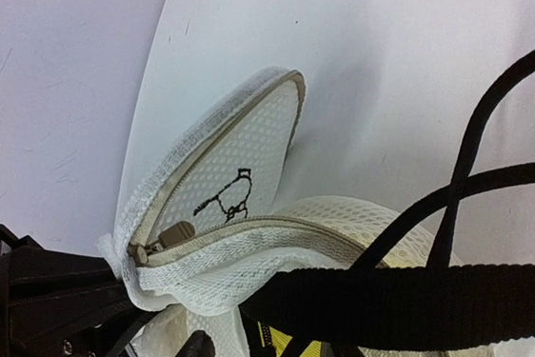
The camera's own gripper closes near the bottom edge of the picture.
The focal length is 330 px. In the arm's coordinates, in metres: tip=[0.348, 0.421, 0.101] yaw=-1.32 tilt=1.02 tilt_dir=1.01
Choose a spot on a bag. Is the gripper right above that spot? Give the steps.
Bag: at (212, 188)
Going straight down, the gripper lands at: (409, 297)
Gap right in the image ≈ -0.047 m
Gap up in the image ≈ 0.058 m
Image right, in the arm's axes = (cos(yaw), sin(yaw)) = (cos(-1.32), sin(-1.32)) = (0.248, -0.969)
Image up, in the arm's axes = (-sin(yaw), cos(yaw)) = (0.969, 0.248)
Move = gap right · image right + gap up · image up = -0.047 · (0.248, -0.969) + 0.058 · (0.969, 0.248) = (0.045, 0.060) m
New position = tip + move = (0.348, 0.421) + (0.045, 0.060) = (0.393, 0.481) m
Length of the move = √(0.045² + 0.060²) = 0.075 m
Lined up (within 0.02 m)? 0.075 ≥ 0.02, so no
